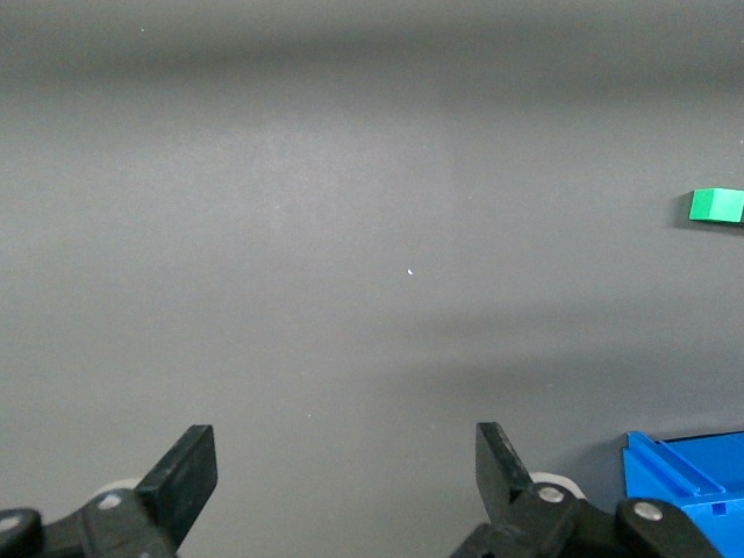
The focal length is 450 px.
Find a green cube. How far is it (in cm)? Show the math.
Pixel: (717, 206)
Endpoints: (716, 188), (716, 222)
Apparent span = 222 - 188 = 34 px
Actual span ≈ 3.8 cm
Distance = focal length · actual span / apparent span = 450 · 3.8 / 34 = 50.3 cm
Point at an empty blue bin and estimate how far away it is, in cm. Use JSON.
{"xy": [686, 477], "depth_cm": 47.1}
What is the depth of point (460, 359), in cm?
57.0
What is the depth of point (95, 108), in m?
0.537
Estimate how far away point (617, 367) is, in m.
0.566
